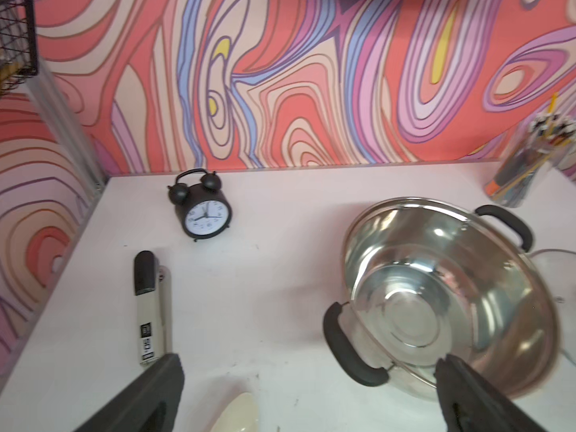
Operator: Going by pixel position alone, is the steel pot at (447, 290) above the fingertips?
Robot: yes
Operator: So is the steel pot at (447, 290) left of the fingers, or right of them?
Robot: right
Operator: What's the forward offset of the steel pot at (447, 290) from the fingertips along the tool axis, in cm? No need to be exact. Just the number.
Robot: 28
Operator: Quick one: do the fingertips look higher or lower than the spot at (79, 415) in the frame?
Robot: higher
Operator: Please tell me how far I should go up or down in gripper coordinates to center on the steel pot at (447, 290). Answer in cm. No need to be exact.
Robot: down: 21
